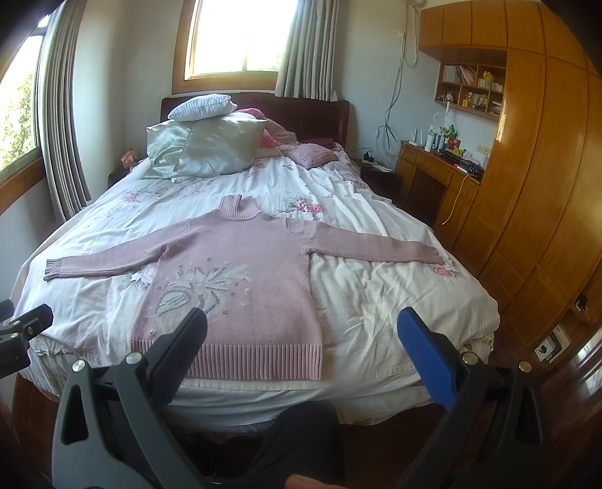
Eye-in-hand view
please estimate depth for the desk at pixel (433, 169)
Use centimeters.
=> About 187.2 cm
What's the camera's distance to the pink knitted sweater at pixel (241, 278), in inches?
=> About 21.9 in
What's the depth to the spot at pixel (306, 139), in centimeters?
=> About 199.7 cm
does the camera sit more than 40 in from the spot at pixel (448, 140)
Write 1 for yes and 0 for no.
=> 1
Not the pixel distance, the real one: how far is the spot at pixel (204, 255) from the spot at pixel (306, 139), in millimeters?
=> About 1745 mm
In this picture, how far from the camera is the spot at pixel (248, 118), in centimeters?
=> About 123.3 cm
